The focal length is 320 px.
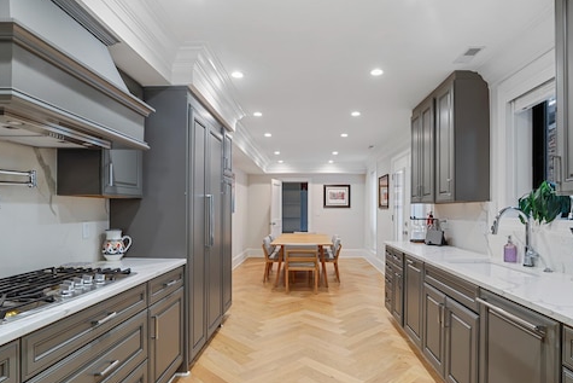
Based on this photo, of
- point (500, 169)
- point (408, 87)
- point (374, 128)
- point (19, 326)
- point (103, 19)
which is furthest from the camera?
point (374, 128)

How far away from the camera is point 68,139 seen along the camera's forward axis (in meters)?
1.77

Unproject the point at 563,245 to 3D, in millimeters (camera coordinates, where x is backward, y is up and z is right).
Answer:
(-1986, -354, 1798)

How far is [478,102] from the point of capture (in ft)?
9.69

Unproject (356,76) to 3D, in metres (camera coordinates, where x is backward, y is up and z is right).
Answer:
(-3.19, 1.10, 0.69)

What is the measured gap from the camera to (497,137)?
2.81m

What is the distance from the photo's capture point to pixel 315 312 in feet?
13.3

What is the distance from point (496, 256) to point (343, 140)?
377 cm

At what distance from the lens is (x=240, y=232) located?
8172 millimetres

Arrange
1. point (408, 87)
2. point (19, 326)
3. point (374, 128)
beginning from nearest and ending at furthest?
point (19, 326) → point (408, 87) → point (374, 128)

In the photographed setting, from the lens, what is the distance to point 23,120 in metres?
1.41

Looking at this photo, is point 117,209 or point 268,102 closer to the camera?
point 117,209

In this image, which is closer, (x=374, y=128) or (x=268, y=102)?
(x=268, y=102)

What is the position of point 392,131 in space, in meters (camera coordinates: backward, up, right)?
(-5.32, 0.98, 1.76)

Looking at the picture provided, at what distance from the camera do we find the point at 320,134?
5625mm

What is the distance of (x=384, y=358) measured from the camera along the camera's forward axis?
274 centimetres

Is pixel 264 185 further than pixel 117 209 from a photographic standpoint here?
Yes

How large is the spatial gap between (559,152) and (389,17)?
4.40ft

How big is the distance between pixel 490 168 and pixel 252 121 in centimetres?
316

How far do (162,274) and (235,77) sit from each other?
201cm

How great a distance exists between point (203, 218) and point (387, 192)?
459 cm

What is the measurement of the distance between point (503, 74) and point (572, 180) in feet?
5.02

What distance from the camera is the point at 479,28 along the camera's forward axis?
7.57 feet
